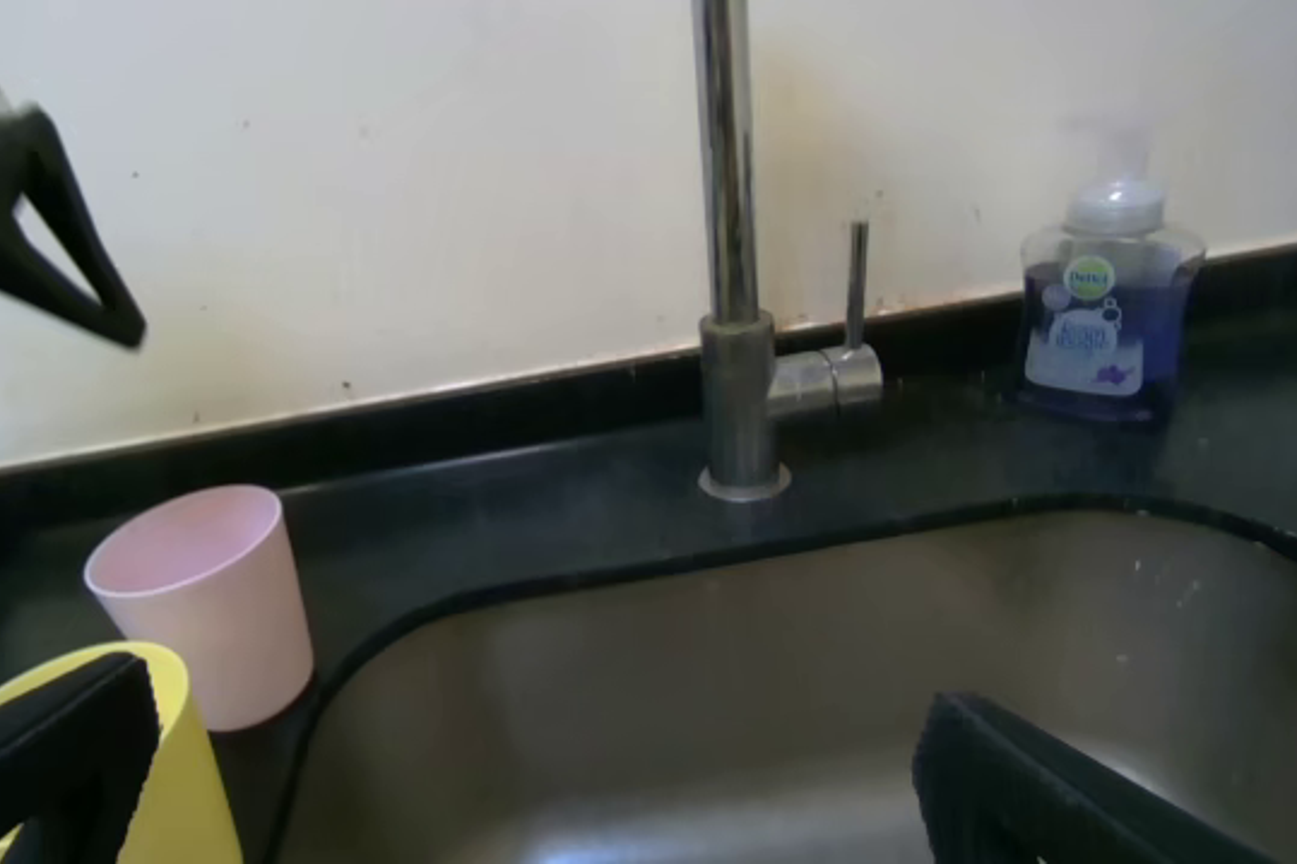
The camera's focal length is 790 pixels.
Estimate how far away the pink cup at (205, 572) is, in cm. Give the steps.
Physical size ~ 10.1 cm
Opposite edges: (158, 506), (293, 696)
Size in pixels = sqrt((293 - 158)**2 + (696 - 506)**2) = 233 px
Distance from the camera = focal length * physical size / size in pixels = 790 * 10.1 / 233 = 34.2 cm
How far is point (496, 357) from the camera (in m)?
0.495
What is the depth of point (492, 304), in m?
0.481
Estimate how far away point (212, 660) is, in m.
0.309
